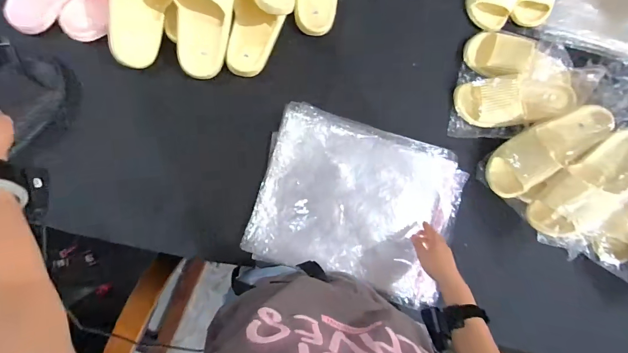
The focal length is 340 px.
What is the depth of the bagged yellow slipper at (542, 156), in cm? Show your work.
Opposite edges: (489, 186), (607, 109)
Physical span parallel to the image plane ≈ 28.7 cm
Span in pixels = √((607 - 489)² + (186 - 109)²) = 141 px
Distance = focal length × physical span / span in pixels = 340 × 28.7 / 141 = 69.2 cm
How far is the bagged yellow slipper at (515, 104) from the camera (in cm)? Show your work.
Opposite edges: (454, 107), (576, 92)
Physical span parallel to the image plane ≈ 26.5 cm
Span in pixels = √((576 - 454)² + (107 - 92)²) = 123 px
Distance = focal length × physical span / span in pixels = 340 × 26.5 / 123 = 73.3 cm
